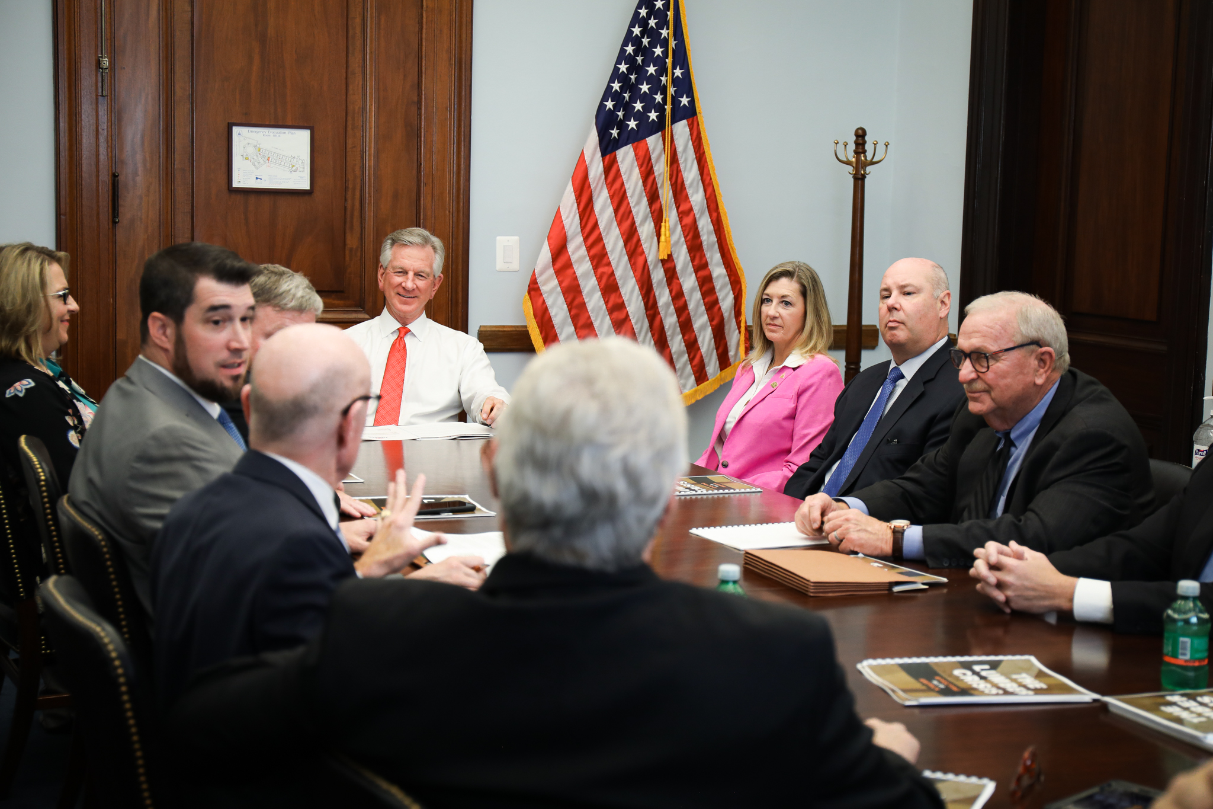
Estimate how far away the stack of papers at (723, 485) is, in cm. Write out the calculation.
Opposite edges: (674, 494), (761, 489)
True size ≈ 24.6 cm
Size in pixels = sqrt((761 - 674)^2 + (494 - 489)^2) = 87 px
Focal length ≈ 1080 px
Distance from the camera = focal length * true size / size in pixels = 1080 * 24.6 / 87 = 305.4 cm
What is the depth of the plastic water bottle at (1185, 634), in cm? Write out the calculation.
Opposite edges: (1187, 579), (1184, 689)
True size ≈ 16.1 cm
Size in pixels = sqrt((1187 - 1184)^2 + (689 - 579)^2) = 110 px
Distance from the camera = focal length * true size / size in pixels = 1080 * 16.1 / 110 = 158.1 cm
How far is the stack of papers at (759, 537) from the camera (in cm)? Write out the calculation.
Opposite edges: (690, 529), (828, 542)
True size ≈ 31.1 cm
Size in pixels = sqrt((828 - 690)^2 + (542 - 529)^2) = 139 px
Distance from the camera = focal length * true size / size in pixels = 1080 * 31.1 / 139 = 241.6 cm
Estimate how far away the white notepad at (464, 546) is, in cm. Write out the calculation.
Opposite edges: (411, 532), (503, 537)
True size ≈ 18.8 cm
Size in pixels = sqrt((503 - 411)^2 + (537 - 532)^2) = 92 px
Distance from the camera = focal length * true size / size in pixels = 1080 * 18.8 / 92 = 220.7 cm
